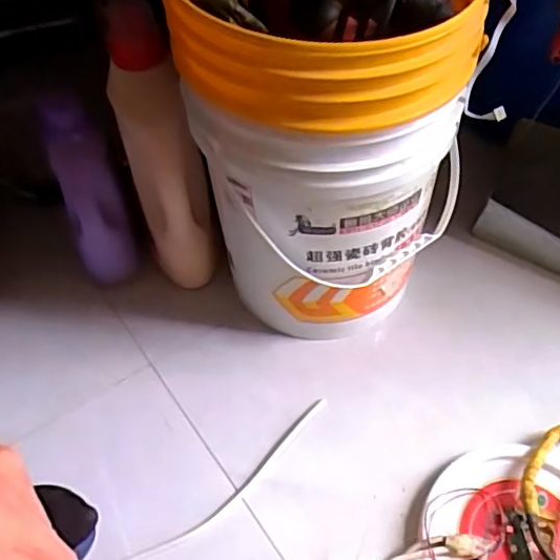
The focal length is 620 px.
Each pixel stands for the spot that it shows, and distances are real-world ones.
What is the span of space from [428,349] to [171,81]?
0.463 metres

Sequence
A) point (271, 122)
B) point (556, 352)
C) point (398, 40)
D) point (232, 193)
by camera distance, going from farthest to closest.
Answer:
point (556, 352)
point (232, 193)
point (271, 122)
point (398, 40)

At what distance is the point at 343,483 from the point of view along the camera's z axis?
0.729 meters

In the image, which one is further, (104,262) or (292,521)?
(104,262)

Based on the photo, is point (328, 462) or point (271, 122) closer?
point (271, 122)

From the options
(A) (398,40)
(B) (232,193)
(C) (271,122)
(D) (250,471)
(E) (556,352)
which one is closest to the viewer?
(A) (398,40)

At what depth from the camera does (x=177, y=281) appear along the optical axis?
0.905 meters

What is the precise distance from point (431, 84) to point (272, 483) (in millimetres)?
478

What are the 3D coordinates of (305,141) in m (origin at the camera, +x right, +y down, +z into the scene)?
(0.024, -0.121, 0.546)

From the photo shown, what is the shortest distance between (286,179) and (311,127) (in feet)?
0.252

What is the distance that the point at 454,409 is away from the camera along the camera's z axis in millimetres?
774

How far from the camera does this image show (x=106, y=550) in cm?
70.4

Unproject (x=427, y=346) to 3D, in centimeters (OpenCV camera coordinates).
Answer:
(20.2, 9.0, 82.8)

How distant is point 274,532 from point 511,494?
10.80 inches

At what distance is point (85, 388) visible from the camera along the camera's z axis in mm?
833

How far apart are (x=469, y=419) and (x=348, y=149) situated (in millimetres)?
400

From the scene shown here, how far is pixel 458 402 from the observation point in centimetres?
77.7

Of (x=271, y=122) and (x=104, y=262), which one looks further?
(x=104, y=262)

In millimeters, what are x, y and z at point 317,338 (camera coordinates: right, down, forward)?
(55, 81, 854)

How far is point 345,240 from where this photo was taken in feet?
2.226

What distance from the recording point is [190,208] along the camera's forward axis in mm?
807

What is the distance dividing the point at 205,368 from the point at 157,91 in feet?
1.150

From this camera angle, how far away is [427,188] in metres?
0.686
